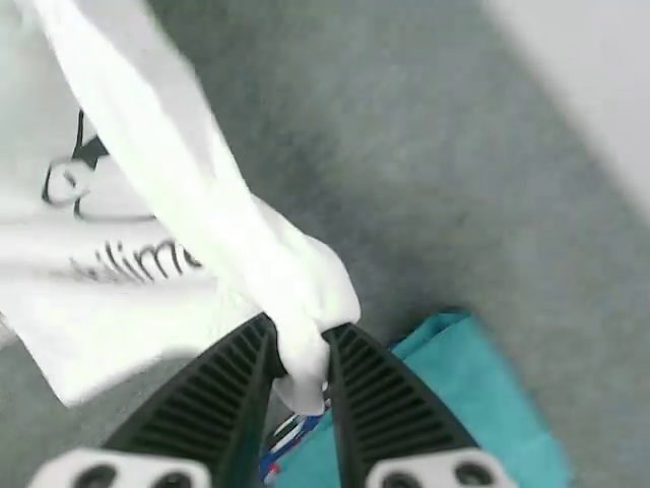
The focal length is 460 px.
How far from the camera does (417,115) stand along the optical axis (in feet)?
1.195

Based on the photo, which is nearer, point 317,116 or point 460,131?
point 317,116

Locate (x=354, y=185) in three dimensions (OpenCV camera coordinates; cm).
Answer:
(1.5, -4.4, 34.4)

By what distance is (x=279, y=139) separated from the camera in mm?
323

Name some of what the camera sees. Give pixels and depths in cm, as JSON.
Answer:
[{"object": "teal shirt", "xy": [477, 398], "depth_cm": 30.1}]

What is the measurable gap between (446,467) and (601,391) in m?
0.436

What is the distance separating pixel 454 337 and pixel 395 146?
0.152m

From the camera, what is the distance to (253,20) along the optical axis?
317mm

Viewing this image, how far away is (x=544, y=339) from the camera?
0.407m

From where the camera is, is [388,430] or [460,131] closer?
[388,430]

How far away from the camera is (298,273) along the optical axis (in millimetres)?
124

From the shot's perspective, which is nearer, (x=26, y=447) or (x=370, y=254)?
(x=26, y=447)

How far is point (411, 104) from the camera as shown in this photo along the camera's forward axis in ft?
1.189

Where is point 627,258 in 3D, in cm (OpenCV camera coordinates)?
(28.3, 1.4, 44.6)

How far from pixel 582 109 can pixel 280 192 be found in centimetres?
28.3

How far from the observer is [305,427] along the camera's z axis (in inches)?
12.01

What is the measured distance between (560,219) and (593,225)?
42mm

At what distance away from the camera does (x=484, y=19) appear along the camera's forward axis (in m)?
0.386
